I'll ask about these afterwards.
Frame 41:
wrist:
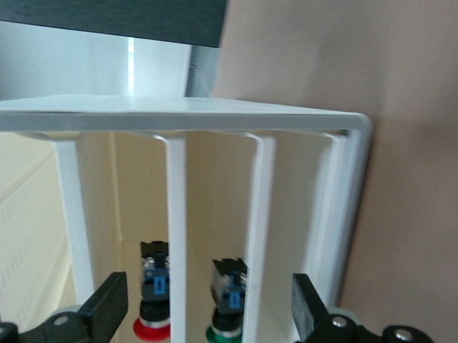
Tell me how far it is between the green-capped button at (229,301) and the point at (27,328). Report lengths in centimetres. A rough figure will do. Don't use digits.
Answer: nineteen centimetres
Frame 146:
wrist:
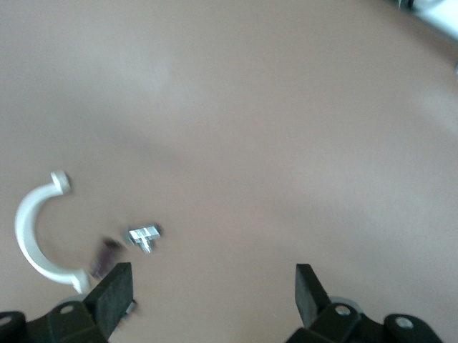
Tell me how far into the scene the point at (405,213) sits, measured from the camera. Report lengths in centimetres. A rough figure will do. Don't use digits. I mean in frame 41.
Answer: twenty-one centimetres
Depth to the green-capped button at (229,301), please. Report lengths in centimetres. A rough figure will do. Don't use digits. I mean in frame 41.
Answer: twenty-eight centimetres
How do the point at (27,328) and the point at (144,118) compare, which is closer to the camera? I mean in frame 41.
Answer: the point at (144,118)
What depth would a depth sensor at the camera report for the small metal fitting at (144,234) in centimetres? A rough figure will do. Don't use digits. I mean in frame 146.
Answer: forty-five centimetres
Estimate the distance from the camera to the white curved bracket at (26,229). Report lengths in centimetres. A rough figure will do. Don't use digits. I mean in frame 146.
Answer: forty-seven centimetres
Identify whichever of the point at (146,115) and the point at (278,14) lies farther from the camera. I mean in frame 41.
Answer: the point at (278,14)
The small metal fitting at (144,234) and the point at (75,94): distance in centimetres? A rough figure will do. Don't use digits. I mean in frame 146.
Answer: twenty-six centimetres
